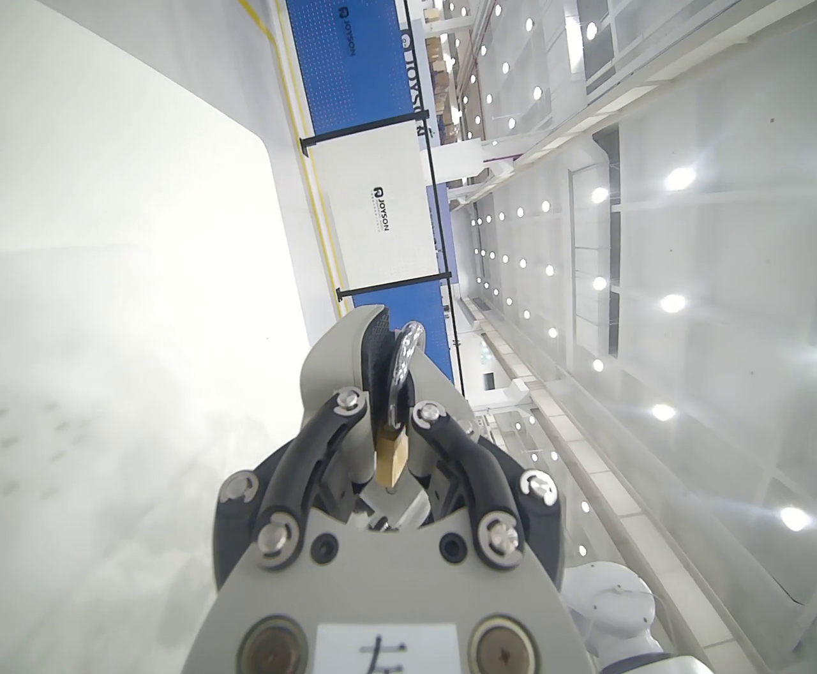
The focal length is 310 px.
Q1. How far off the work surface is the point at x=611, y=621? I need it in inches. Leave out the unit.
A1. 18.6

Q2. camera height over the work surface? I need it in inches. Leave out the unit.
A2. 9.3

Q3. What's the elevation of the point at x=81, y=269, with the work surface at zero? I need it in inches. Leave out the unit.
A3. 0.0

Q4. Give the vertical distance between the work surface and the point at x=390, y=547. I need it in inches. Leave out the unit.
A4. 8.8

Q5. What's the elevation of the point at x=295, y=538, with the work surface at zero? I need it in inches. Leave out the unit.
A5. 8.1

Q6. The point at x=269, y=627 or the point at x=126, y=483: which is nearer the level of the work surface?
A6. point at x=126, y=483

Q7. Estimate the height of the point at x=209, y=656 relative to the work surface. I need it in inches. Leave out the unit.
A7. 7.7

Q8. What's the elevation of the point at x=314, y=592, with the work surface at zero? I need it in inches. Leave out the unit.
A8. 8.3

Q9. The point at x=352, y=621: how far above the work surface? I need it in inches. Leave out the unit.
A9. 8.6

